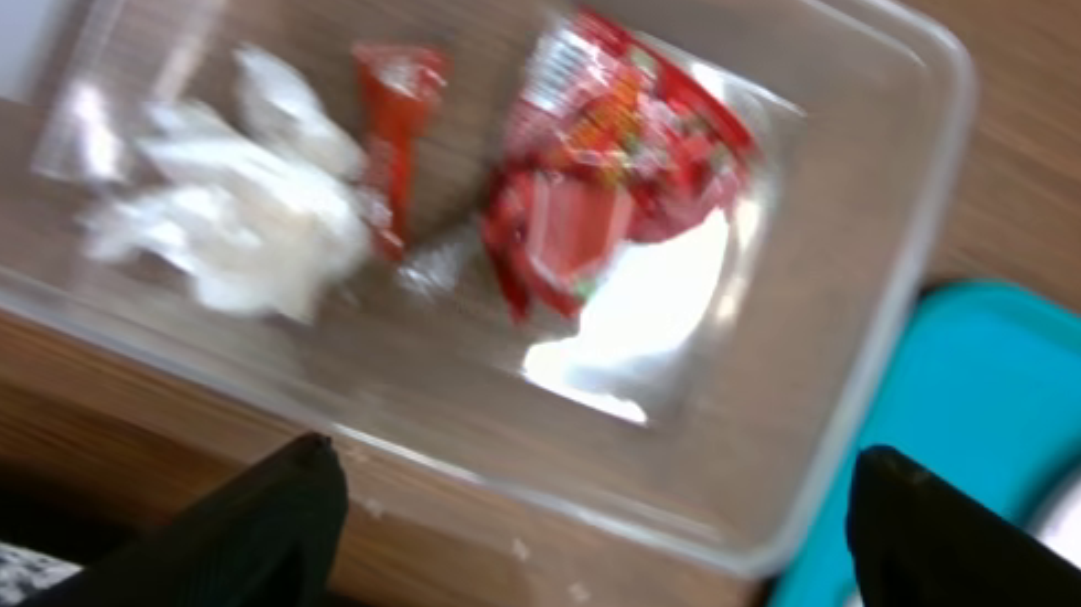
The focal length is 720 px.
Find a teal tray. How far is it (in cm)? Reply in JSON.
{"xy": [1020, 391], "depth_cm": 33.1}
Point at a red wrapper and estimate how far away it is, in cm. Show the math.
Pixel: (402, 69)
Edges: (400, 47), (400, 257)
Span in pixels = 257 − 47 = 210 px
True span ≈ 8.6 cm
Depth = focal length × true span / span in pixels = 720 × 8.6 / 210 = 29.5 cm
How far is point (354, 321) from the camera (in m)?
0.298
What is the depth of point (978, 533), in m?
0.071
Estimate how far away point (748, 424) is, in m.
0.321
